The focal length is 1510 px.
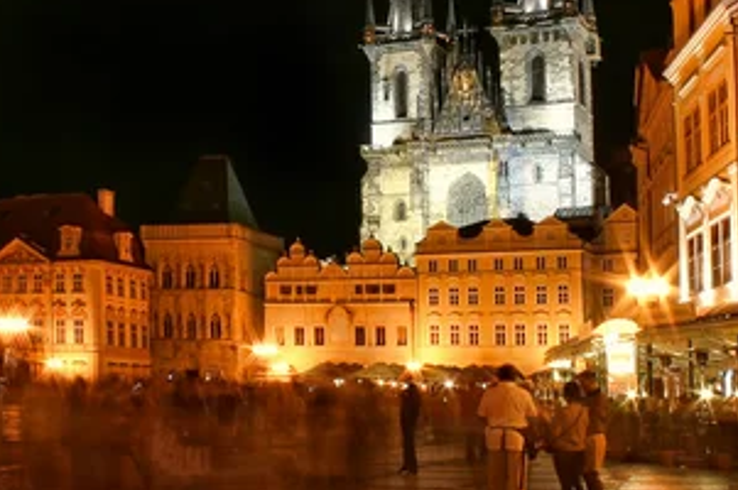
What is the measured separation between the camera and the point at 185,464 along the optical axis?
51.1ft

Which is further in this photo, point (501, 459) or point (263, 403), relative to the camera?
point (263, 403)

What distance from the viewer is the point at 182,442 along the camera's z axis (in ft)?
51.7

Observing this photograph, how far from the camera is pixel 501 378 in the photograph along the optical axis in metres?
15.3

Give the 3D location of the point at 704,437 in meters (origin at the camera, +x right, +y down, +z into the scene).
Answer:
(5.50, 3.15, 24.67)

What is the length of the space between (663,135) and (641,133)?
6.89 metres

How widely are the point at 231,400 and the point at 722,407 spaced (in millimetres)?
8439

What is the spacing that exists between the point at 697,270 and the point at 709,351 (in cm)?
350

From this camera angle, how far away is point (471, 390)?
119 feet

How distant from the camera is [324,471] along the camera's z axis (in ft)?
66.0

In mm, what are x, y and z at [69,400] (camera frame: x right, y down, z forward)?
(-3728, 1935, 19083)

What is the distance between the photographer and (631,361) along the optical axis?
119 ft

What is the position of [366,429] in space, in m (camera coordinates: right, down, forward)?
(-0.03, 2.51, 20.67)

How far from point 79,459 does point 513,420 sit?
6.04 metres

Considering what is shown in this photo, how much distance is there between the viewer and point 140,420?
15815mm

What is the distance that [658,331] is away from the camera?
25.9 m

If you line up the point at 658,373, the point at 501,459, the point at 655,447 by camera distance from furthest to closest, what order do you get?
the point at 658,373 > the point at 655,447 > the point at 501,459

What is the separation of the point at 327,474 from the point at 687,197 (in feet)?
54.2

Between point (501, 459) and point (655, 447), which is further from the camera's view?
point (655, 447)

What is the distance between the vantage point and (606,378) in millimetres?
39802

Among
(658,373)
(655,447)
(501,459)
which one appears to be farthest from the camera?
(658,373)

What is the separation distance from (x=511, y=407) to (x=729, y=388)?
19.9m
